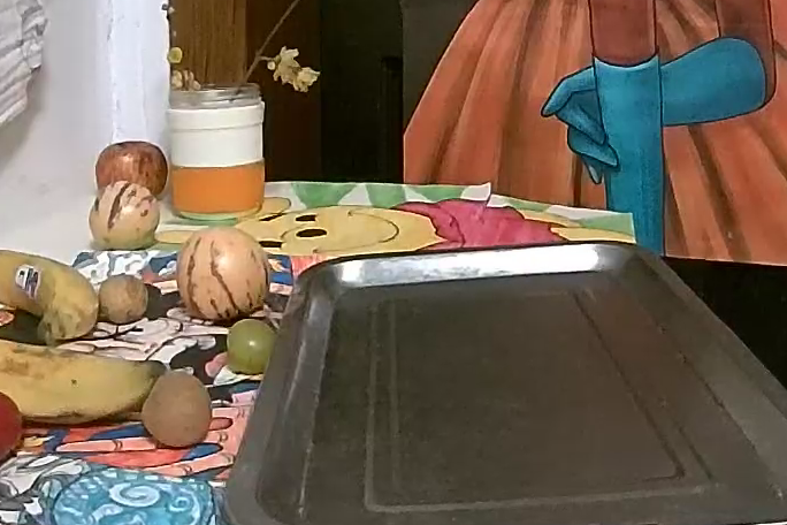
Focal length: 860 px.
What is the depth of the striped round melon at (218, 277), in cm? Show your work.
True span ≈ 5.0 cm
Edge pixels: (176, 277), (269, 277)
Apparent span = 269 − 176 = 93 px
Distance from the camera = focal length × true span ÷ apparent span = 860 × 5.0 ÷ 93 = 46.2 cm
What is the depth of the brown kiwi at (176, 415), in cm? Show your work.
True span ≈ 2.9 cm
Edge pixels: (176, 372), (176, 448)
Apparent span = 448 − 372 = 76 px
Distance from the camera = focal length × true span ÷ apparent span = 860 × 2.9 ÷ 76 = 32.8 cm
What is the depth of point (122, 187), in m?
0.603
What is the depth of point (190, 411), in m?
0.322
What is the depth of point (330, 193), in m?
0.754
